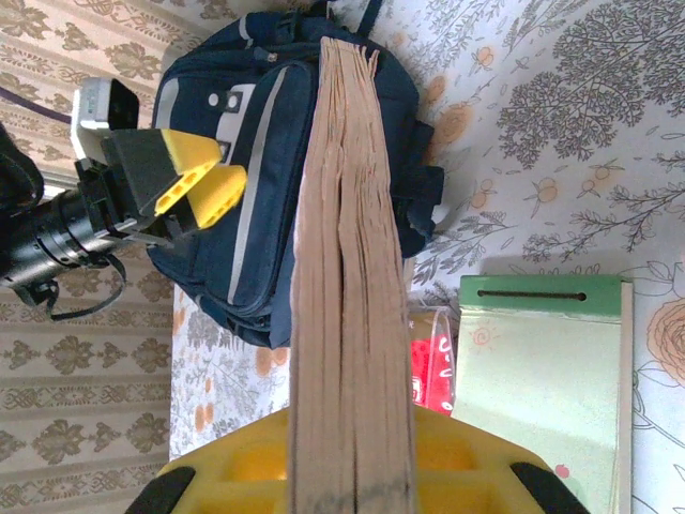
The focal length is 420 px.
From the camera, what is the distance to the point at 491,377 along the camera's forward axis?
0.240 meters

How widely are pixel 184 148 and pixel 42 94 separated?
0.514 metres

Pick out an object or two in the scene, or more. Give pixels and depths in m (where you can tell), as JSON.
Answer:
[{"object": "big blue book", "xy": [348, 214]}, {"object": "backpack", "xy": [269, 214], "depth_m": 0.355}]

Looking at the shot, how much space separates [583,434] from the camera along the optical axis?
0.201 metres

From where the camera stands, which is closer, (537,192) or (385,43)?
(537,192)

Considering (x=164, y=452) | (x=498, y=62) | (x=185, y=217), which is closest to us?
(x=498, y=62)

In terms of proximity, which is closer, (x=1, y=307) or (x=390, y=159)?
(x=390, y=159)

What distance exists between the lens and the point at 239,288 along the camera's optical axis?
0.380 m

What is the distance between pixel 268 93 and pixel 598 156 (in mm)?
292

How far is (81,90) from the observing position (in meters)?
0.313

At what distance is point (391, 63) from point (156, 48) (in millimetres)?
403

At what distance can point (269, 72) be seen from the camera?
0.423 m

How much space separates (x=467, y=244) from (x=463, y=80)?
12.4 centimetres

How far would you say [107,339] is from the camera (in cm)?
78.0

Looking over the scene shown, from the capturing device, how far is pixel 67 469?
26.68 inches

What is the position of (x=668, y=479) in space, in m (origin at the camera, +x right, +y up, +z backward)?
(0.143, -0.098, -0.183)

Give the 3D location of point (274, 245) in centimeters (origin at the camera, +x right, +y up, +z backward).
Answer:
(-5.8, 0.9, -34.4)

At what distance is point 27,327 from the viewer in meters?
0.712
